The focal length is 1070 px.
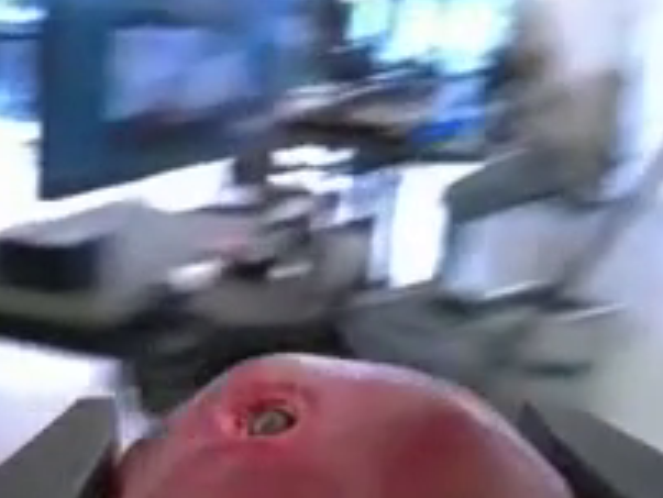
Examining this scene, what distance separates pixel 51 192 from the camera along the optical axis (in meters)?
1.011

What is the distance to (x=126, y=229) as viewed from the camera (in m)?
1.259

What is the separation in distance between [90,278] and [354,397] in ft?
3.668

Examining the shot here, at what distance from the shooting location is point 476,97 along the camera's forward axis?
14.182 feet

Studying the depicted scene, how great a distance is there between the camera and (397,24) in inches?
173.83

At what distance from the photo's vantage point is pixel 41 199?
0.994m

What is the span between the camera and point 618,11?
170.53 inches

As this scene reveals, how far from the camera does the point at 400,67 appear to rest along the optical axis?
4267mm

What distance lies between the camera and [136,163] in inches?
45.46

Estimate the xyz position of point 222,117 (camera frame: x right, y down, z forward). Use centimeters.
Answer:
(-14.2, -16.8, 135.4)

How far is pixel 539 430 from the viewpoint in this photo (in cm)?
10.3

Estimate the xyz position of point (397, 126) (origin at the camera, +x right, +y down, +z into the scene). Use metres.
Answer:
(0.234, -0.455, 4.040)

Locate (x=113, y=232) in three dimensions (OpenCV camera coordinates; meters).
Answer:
(-0.256, -0.019, 1.228)
